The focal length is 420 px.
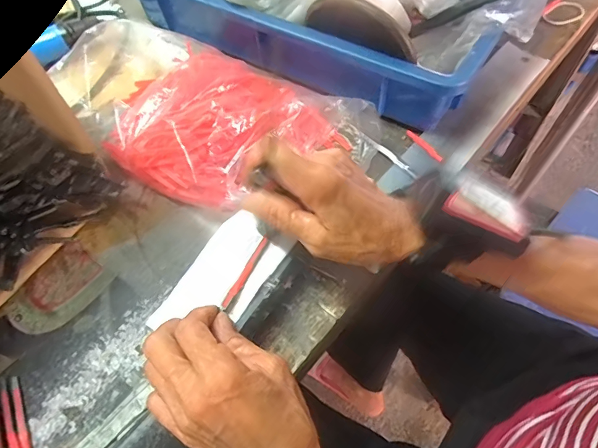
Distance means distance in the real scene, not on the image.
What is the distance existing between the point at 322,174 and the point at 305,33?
0.718 ft

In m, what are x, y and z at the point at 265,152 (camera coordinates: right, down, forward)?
(-0.019, -0.041, 0.243)

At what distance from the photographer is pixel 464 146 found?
1.356ft

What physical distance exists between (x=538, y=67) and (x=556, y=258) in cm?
30.4

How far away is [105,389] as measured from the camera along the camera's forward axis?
1.026ft

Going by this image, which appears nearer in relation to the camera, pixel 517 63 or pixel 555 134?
pixel 517 63

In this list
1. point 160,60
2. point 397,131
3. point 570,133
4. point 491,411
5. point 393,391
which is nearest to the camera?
point 491,411

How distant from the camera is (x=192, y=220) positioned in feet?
1.26

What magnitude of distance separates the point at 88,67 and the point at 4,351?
273 millimetres

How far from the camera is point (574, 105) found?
0.76 m

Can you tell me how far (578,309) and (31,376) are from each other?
39.6 cm

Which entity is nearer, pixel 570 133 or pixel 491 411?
pixel 491 411

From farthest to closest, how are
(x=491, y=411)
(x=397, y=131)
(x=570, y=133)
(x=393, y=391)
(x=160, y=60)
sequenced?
1. (x=393, y=391)
2. (x=570, y=133)
3. (x=160, y=60)
4. (x=397, y=131)
5. (x=491, y=411)

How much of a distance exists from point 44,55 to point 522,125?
1.01 m

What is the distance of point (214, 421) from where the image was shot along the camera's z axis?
22.5cm

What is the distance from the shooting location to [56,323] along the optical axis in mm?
342

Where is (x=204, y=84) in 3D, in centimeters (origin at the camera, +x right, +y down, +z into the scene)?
(-9.2, -13.5, 40.9)

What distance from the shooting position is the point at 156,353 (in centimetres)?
23.9

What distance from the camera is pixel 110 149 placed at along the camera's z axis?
40.7 centimetres

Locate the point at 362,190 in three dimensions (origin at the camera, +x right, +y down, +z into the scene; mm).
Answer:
(40, -21, 264)

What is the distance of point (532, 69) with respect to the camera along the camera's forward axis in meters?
0.48

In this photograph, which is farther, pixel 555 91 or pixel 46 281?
pixel 555 91

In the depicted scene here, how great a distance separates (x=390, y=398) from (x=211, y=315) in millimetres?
728
